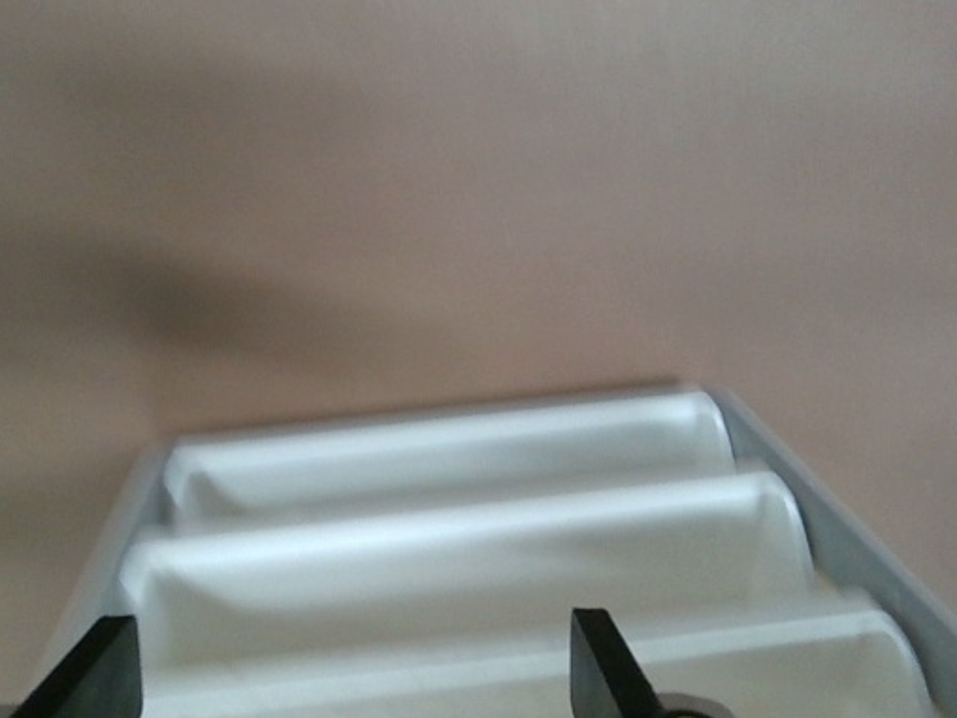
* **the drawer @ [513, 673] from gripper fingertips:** 8.2 cm.
